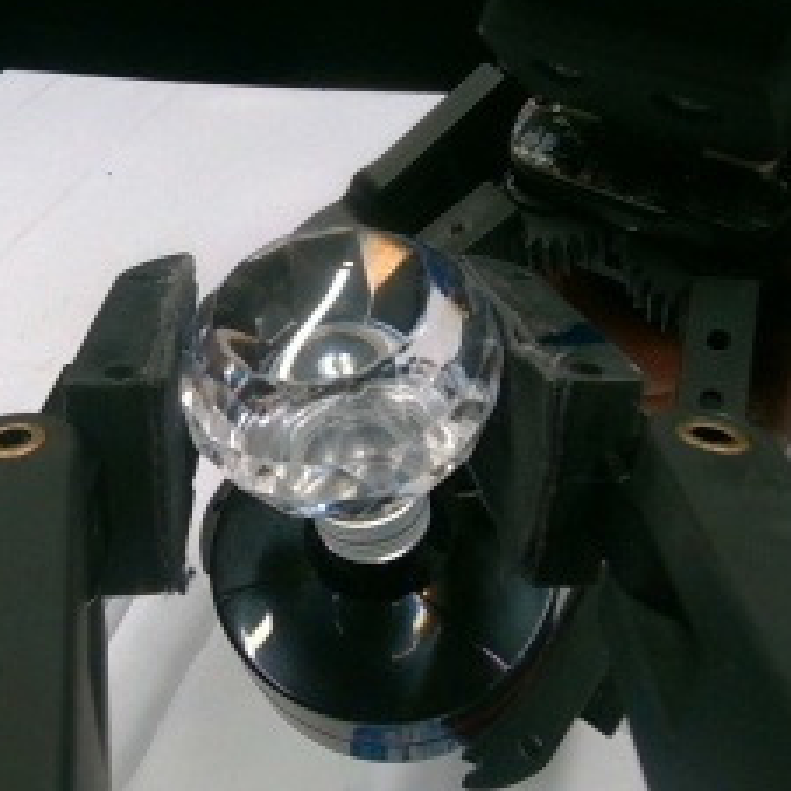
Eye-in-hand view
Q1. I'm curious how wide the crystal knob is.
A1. 35 mm.

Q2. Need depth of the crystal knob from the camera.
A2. 87 mm.

